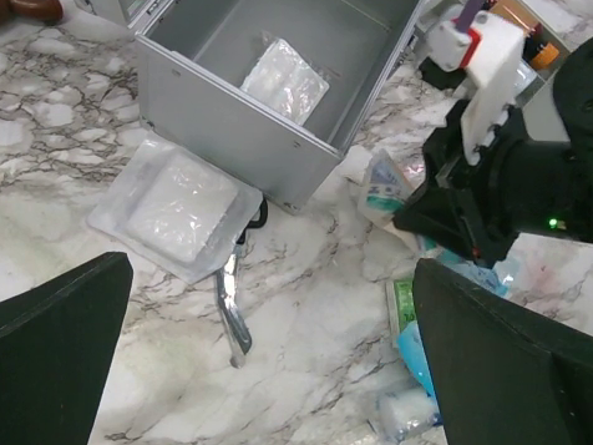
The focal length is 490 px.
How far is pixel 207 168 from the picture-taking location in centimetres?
39.9

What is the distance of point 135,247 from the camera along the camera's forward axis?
15.07 inches

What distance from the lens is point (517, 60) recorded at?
263 millimetres

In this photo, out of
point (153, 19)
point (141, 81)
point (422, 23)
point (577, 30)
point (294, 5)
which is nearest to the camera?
point (153, 19)

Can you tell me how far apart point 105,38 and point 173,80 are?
0.151 meters

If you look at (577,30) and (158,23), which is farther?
(577,30)

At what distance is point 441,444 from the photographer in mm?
403

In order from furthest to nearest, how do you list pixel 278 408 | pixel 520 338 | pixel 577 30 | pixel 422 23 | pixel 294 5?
pixel 577 30 → pixel 422 23 → pixel 294 5 → pixel 278 408 → pixel 520 338

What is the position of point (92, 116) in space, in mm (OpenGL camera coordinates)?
(-173, 90, -408)

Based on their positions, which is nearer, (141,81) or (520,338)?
(520,338)

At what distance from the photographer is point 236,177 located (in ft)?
1.373

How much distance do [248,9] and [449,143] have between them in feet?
0.941

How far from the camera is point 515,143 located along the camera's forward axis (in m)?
0.294

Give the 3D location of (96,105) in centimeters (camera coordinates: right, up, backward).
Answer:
(-17.2, 10.0, -41.1)

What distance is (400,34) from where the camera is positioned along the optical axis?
1.253 ft

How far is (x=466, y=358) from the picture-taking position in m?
0.104

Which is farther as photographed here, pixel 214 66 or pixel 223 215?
pixel 214 66

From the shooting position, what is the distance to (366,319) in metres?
0.418

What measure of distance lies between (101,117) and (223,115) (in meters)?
0.134

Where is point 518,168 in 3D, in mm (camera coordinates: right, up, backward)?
(128, 31, -282)

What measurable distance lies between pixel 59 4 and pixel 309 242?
300 mm

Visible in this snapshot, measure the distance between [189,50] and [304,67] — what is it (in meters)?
0.107

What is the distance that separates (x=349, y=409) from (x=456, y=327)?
0.309 meters
